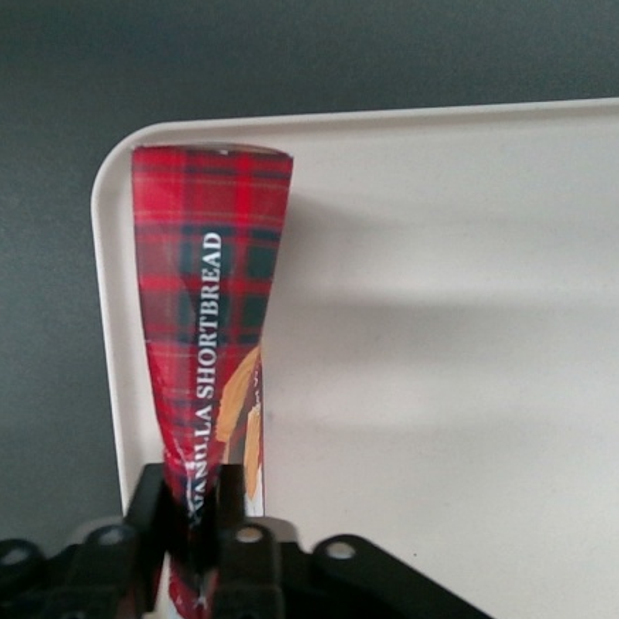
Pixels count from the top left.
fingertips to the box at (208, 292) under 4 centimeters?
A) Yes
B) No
B) No
